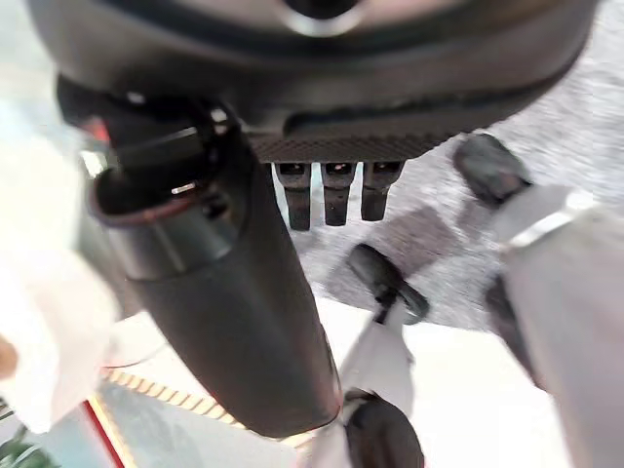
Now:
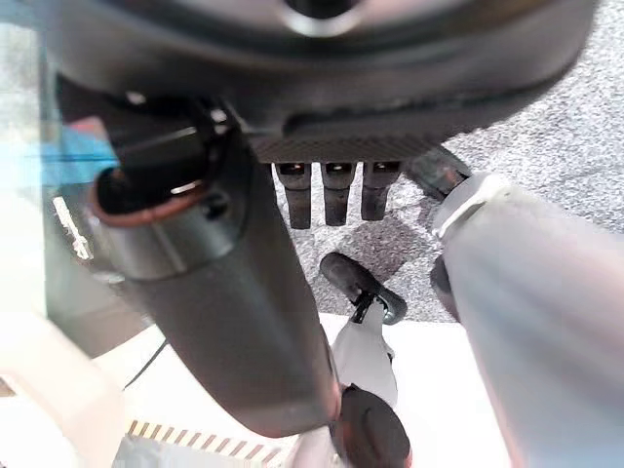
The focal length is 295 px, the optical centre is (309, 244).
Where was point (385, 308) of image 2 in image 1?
[409, 309]
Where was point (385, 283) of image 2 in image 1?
[412, 282]
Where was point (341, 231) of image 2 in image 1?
[374, 223]
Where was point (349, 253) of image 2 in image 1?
[379, 248]
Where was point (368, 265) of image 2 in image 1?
[396, 262]
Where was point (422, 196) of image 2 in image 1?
[468, 197]
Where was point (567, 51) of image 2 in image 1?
on the gripper
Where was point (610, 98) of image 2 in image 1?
out of view
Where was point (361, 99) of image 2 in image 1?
on the gripper
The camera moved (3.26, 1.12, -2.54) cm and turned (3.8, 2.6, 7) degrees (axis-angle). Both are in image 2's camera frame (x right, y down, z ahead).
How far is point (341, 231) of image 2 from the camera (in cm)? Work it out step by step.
In image 1: (374, 223)
Lens distortion: small
With the camera's turn undone = (374, 223) rotated by (-3.8, -2.6, -7) degrees = (358, 236)
Parallax in x = 358 − 341 = 17 px
Pixels from centre = 358 − 309 = 49 px
Depth = (focal length × move right − pixels from centre × move ahead) / parallax = (295 × 3.26 − 49 × (-2.54)) / 17 = (961.7 − (-124.46)) / 17 = 1086.16 / 17 = 63.9 cm
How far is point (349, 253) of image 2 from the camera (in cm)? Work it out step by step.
In image 1: (379, 248)
Lens distortion: small
With the camera's turn undone = (379, 248) rotated by (-3.8, -2.6, -7) degrees = (366, 260)
Parallax in x = 366 − 349 = 17 px
Pixels from centre = 366 − 309 = 57 px
Depth = (focal length × move right − pixels from centre × move ahead) / parallax = (295 × 3.26 − 57 × (-2.54)) / 17 = (961.7 − (-144.78)) / 17 = 1106.48 / 17 = 65.1 cm
